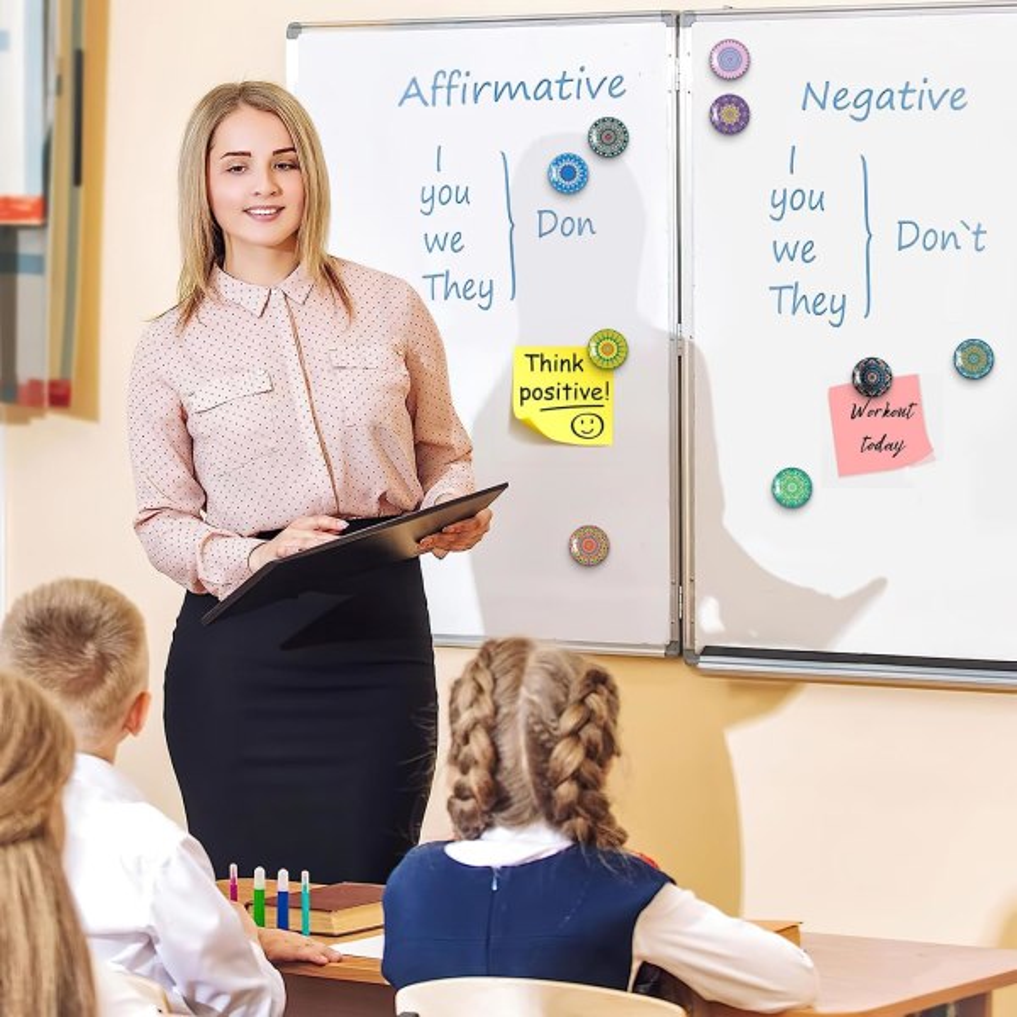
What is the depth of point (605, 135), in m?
6.219
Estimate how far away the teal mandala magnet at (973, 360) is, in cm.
587.1
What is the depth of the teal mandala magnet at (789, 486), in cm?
606.1
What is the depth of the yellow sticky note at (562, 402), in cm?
630.0
